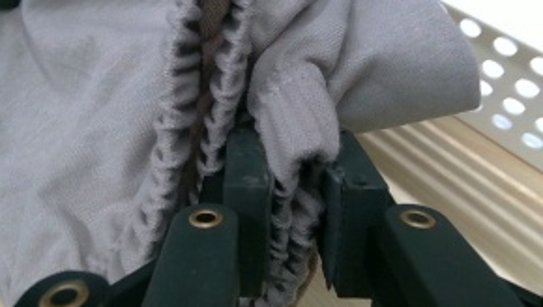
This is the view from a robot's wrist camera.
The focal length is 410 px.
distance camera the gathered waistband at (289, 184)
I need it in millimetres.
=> 82
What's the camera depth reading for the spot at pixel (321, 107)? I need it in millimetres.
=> 85
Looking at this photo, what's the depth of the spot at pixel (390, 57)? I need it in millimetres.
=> 95
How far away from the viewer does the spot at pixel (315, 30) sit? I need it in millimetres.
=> 93
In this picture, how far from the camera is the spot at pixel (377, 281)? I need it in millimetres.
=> 78
